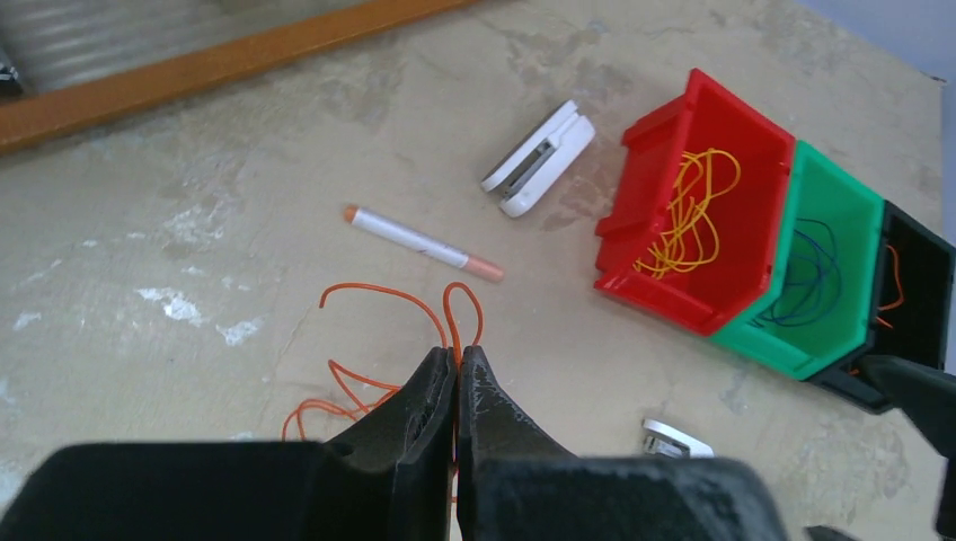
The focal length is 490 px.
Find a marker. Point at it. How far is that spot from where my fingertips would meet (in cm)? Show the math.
Where the fingertips would meet: pixel (459, 357), depth ≈ 14.8 cm
Marker: pixel (423, 242), depth ≈ 34.8 cm
Ahead = object depth − fingertip depth = 34.8 − 14.8 = 20.0 cm
Right of the fingertips ≈ -3.7 cm
Down from the fingertips ≈ -4.8 cm
Distance = √(ahead² + right² + down²) = √(20.0² + (-3.7)² + (-4.8)²) = 20.9 cm
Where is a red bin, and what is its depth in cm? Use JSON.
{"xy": [637, 203], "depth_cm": 37.5}
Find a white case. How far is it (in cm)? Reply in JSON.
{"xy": [541, 158], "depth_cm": 37.7}
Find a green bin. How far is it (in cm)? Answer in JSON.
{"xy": [857, 225], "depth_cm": 44.7}
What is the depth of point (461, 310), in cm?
36.3
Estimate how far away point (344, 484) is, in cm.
3.8
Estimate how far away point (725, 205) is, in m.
0.44
